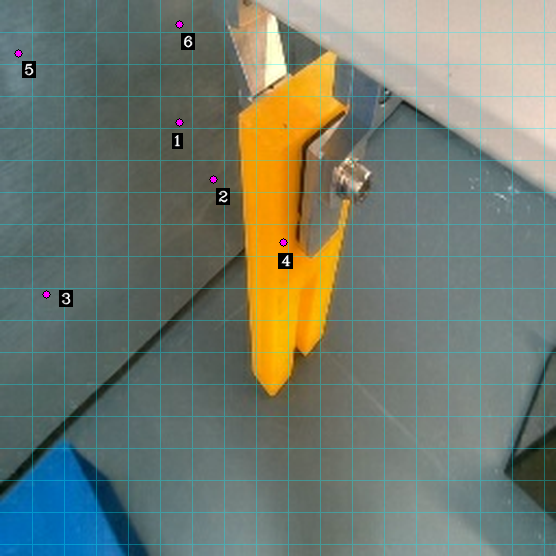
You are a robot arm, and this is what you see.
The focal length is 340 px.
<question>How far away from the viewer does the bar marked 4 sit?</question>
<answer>about 13.7 cm</answer>
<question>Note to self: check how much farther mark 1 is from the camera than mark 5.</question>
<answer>about 5.1 cm</answer>
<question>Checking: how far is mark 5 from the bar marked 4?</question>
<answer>about 19.2 cm</answer>
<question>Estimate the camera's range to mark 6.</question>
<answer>about 25.1 cm</answer>
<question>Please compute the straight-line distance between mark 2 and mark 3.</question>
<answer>about 13.0 cm</answer>
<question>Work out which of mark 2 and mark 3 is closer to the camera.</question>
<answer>mark 3</answer>
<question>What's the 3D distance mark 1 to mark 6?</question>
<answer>about 5.4 cm</answer>
